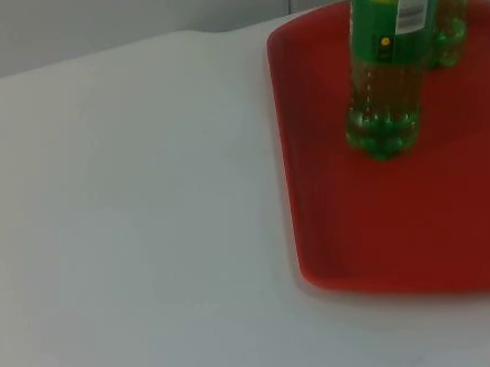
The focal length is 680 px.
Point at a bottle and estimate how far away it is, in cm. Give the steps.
Position in the image: (392, 27)
Opposite edges: (350, 76), (422, 78)
Span in pixels = √((422 - 350)² + (78 - 76)²) = 72 px
Real span ≈ 5.5 cm
Distance = focal length · real span / span in pixels = 680 · 5.5 / 72 = 51.9 cm
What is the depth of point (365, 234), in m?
0.529
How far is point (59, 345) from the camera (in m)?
0.483
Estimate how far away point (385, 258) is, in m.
0.512
